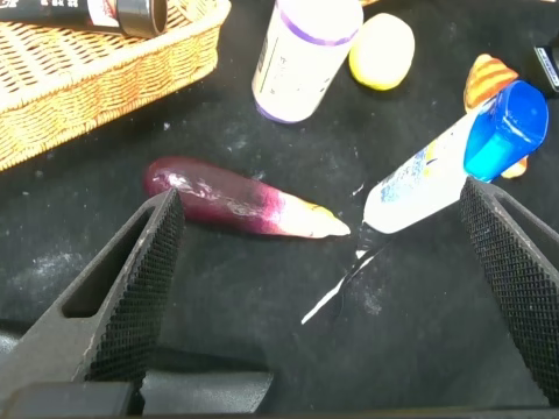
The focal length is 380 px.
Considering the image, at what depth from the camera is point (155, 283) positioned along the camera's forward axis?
0.326 feet

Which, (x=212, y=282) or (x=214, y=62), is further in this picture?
(x=214, y=62)

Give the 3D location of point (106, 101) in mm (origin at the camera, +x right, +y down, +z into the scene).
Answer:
(-133, -83, 293)

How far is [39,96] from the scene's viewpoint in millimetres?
239

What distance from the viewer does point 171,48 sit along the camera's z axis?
0.286m

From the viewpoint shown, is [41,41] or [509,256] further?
[41,41]

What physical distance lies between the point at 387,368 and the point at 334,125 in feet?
0.747

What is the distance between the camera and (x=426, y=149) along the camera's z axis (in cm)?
27.4

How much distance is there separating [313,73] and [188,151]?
123mm

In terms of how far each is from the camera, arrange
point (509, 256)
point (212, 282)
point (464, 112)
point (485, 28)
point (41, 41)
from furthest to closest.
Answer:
point (485, 28), point (464, 112), point (41, 41), point (212, 282), point (509, 256)

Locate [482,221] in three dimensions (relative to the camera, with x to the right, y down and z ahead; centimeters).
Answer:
(5.9, 0.4, 10.7)

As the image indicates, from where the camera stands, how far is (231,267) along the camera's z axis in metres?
0.299

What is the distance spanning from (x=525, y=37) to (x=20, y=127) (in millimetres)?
608

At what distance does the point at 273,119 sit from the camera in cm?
35.5

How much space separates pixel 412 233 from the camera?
1.168 ft

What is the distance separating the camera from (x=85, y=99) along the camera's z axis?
279 millimetres

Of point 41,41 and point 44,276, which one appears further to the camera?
point 41,41

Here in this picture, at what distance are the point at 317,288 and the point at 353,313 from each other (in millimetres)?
37

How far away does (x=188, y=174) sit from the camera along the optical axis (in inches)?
10.92

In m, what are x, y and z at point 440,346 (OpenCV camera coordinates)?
(0.142, 0.120, 0.324)

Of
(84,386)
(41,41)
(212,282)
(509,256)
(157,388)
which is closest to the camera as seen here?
(84,386)

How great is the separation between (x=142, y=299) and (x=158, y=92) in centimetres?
27.4
